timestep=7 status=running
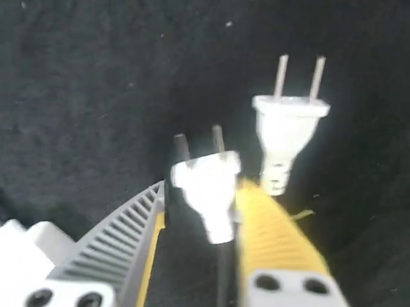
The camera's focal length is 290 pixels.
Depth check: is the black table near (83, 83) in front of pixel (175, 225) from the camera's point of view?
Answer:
yes
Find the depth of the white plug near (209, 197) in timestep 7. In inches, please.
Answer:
4.3
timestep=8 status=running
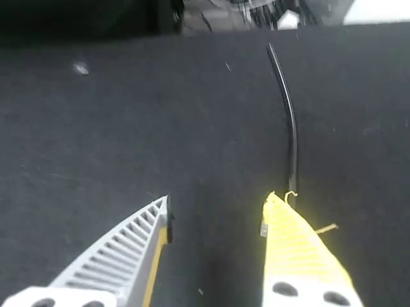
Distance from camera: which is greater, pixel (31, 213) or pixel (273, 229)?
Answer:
pixel (31, 213)
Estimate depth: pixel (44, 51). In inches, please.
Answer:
8.7
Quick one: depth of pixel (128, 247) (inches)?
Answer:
3.8
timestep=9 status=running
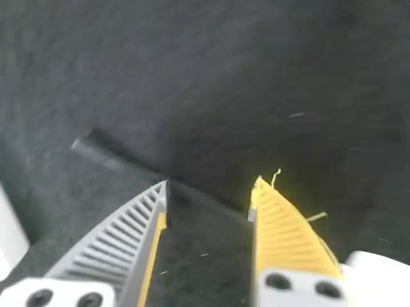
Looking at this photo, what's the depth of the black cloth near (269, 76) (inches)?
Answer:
5.0
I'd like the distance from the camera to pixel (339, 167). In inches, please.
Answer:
5.5
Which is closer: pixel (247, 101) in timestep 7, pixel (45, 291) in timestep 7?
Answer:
pixel (45, 291) in timestep 7
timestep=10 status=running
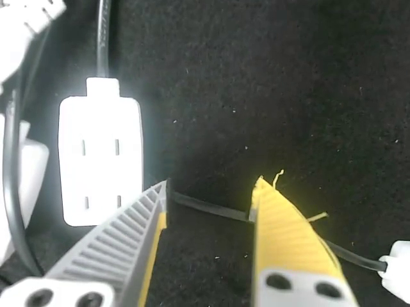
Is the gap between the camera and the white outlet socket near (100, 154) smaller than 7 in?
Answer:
yes
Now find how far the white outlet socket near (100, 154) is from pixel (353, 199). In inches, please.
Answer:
5.1
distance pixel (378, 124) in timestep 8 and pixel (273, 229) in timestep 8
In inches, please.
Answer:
5.4
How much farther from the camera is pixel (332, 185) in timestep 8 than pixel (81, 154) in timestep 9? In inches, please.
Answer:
1.8
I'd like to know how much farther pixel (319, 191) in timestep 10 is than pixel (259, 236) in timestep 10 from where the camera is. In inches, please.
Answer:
2.2
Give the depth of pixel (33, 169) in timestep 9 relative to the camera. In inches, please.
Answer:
5.0
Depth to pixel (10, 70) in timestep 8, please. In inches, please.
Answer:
8.3
